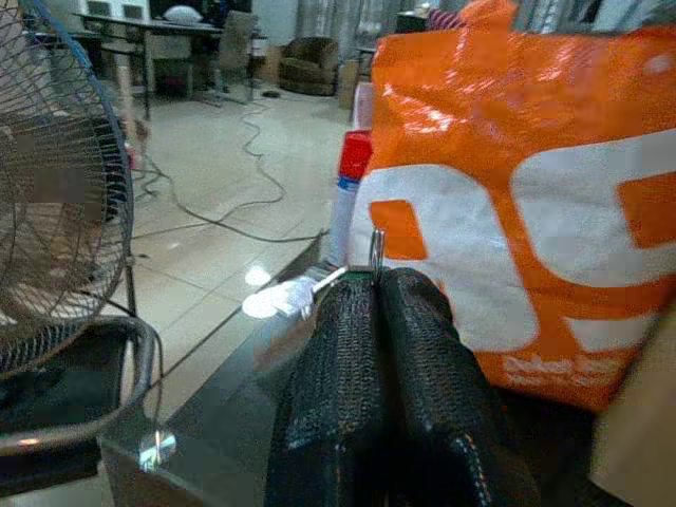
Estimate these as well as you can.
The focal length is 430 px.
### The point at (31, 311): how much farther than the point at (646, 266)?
13.0 cm

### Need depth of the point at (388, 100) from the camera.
35.5 cm

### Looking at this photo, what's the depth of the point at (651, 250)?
28.9 cm

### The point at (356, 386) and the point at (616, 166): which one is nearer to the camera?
the point at (356, 386)

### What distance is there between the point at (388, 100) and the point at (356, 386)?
32.9 cm

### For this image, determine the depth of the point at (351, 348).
6.7 cm

